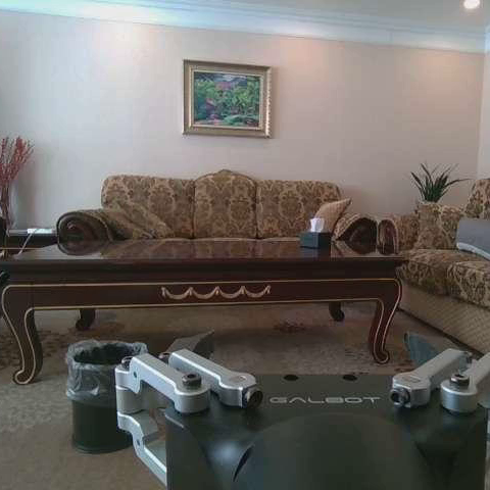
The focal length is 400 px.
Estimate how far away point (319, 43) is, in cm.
372.2
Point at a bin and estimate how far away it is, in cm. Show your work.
Position in the image: (97, 388)
Opposite edges: (102, 453), (107, 341)
Apparent size = sqrt((107 - 102)^2 + (453 - 341)^2) = 112 px
Actual size ≈ 33.8 cm
Distance from the camera = focal length * actual size / apparent size = 400 * 33.8 / 112 = 120.7 cm
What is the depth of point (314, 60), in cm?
372.7
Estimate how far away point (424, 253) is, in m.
2.42
